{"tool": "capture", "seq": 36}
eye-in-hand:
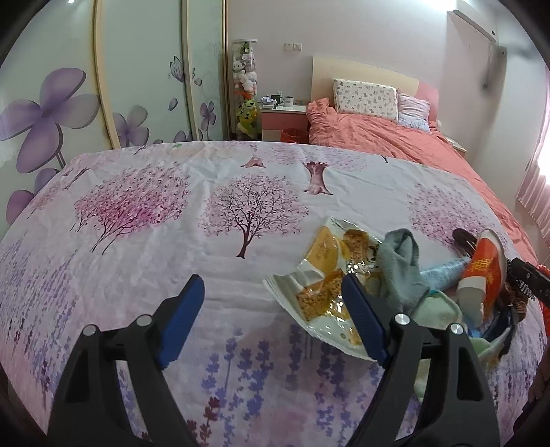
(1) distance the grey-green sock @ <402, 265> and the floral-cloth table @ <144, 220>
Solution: about 10.9 inches
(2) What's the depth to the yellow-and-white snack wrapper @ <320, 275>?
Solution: about 5.7 inches
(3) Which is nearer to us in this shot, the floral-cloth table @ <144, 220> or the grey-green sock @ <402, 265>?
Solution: the grey-green sock
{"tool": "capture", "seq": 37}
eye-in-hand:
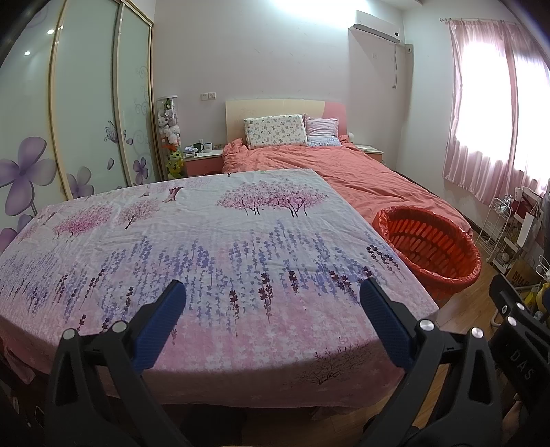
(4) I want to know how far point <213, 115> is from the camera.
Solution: about 83.3 inches
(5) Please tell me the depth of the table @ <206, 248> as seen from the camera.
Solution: about 12.8 inches
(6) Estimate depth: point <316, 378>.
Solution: about 7.6 inches
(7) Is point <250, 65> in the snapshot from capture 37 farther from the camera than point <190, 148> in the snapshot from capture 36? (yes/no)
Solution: yes
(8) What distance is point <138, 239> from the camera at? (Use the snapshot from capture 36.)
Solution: about 8.1 inches
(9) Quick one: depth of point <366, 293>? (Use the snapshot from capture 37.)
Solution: about 4.0 inches
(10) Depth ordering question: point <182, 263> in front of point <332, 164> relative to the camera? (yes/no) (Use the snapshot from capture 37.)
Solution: yes
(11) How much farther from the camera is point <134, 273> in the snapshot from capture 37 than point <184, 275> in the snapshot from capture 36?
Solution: 3.5 inches
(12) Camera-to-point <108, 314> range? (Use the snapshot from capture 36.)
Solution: about 5.4 inches
